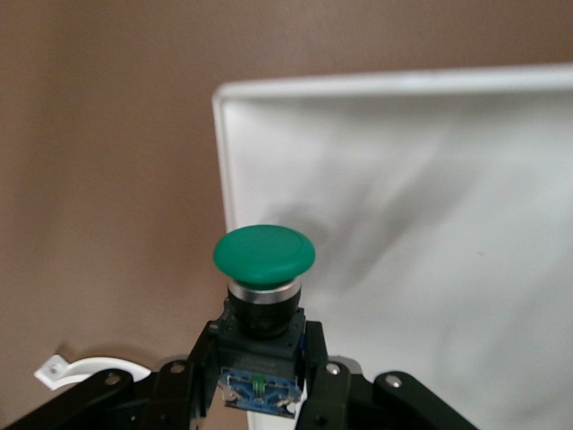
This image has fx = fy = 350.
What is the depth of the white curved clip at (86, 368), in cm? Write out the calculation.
Real span: about 9.9 cm
Opposite edges: (34, 374), (136, 363)
Span in the image = sqrt((136 - 34)^2 + (374 - 363)^2) = 103 px
Distance from the camera = focal length * real span / span in the image = 350 * 9.9 / 103 = 33.6 cm
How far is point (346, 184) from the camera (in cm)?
25.1
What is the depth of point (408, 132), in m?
0.233
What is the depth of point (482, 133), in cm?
22.8
